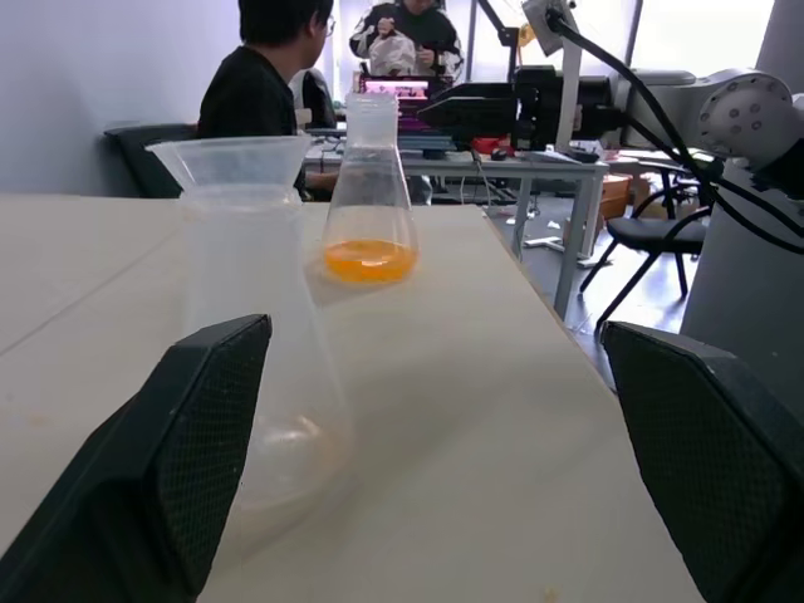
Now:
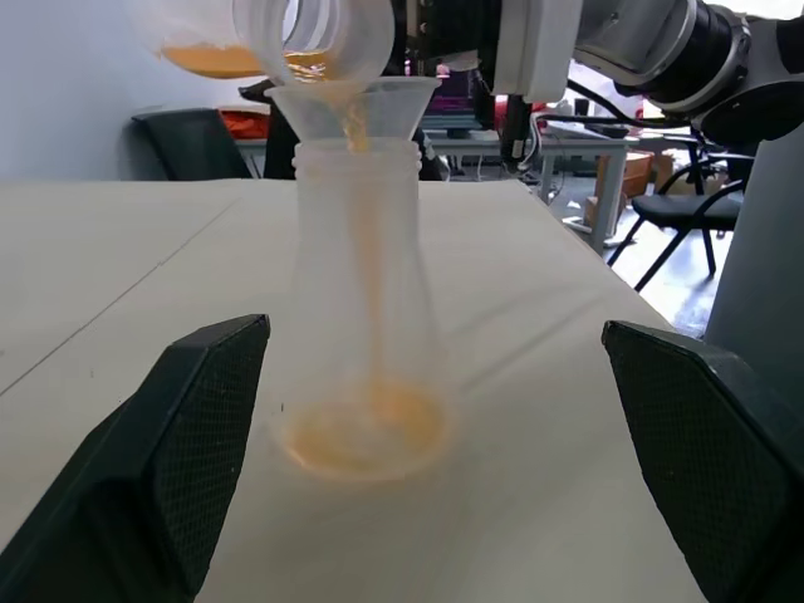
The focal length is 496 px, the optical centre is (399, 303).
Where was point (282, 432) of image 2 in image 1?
hidden
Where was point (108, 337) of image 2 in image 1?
[54, 367]
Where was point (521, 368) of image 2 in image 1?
[472, 406]
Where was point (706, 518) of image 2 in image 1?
on the gripper
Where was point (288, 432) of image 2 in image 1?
hidden
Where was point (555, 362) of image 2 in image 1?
[507, 399]
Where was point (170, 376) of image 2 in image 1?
on the gripper
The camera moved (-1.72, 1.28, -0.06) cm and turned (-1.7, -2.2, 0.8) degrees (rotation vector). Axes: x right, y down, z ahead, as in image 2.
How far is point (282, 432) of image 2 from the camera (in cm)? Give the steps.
Match in image 1: hidden, so can't triangulate
Depth by eye ≈ 22.9 cm
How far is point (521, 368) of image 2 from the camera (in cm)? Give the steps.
Match in image 1: (472, 406)
Lens distortion: small
Without the rotation = (472, 406) rotated by (1.7, 2.2, -0.8) degrees = (492, 390)
Parallax in x = 492 - 521 = -29 px
Pixels from centre = 492 - 399 = 93 px
Depth = (focal length × move right - pixels from centre × move ahead) / parallax = (496 × (-1.72) - 93 × (-0.06)) / (-29) = (-853.12 - (-5.58)) / (-29) = -847.54 / (-29) = 29.2 cm
